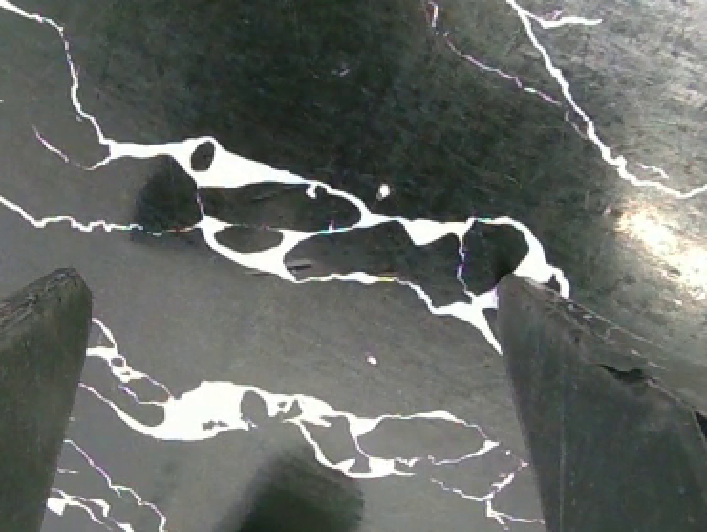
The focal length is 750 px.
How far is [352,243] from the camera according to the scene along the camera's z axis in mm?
155

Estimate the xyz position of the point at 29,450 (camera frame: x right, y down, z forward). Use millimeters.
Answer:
(-51, 29, 117)

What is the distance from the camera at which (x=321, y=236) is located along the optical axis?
6.12 inches

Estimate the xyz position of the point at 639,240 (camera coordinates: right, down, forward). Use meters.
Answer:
(0.055, -0.005, 0.148)

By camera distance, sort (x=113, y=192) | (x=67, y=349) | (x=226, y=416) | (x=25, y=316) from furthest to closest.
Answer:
(x=226, y=416) > (x=113, y=192) > (x=67, y=349) > (x=25, y=316)

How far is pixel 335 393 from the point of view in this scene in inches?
6.78

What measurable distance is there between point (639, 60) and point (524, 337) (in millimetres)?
54

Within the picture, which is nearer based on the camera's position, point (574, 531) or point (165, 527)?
point (574, 531)

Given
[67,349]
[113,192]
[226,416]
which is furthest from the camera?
[226,416]

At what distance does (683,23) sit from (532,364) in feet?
0.214

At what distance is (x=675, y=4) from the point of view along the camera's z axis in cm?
12.9

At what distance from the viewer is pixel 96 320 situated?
0.172m

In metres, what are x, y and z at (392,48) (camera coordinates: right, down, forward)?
(0.007, -0.041, 0.137)

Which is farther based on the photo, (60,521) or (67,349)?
(60,521)

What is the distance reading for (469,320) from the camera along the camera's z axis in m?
0.160

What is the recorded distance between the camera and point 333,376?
0.170 m

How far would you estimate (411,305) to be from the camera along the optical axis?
0.160 m

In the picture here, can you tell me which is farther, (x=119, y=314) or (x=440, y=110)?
(x=119, y=314)

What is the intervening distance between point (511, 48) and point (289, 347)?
0.260 feet

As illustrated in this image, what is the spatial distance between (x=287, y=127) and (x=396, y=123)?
0.022 m

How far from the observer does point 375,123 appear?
0.472ft

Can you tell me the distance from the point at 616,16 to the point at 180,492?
149mm
